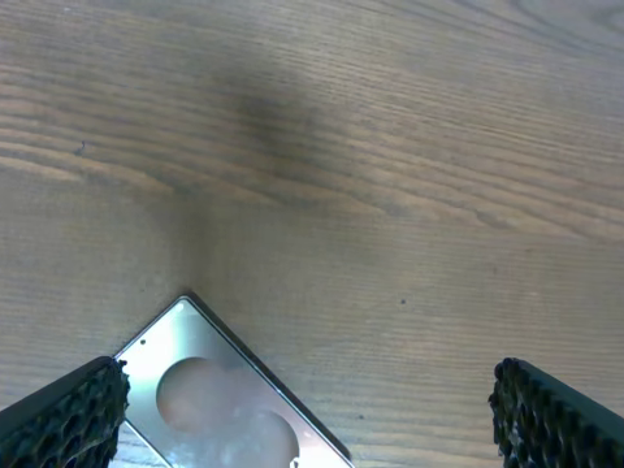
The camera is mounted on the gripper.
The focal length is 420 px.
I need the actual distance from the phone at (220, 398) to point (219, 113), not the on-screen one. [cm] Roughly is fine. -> 21
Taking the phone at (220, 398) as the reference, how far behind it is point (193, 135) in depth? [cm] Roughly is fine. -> 5
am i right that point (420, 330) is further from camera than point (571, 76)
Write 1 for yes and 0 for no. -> 0
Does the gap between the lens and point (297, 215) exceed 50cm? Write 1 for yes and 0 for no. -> 0
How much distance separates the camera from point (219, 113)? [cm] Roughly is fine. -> 32
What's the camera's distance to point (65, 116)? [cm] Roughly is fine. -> 30
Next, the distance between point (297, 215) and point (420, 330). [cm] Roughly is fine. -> 13
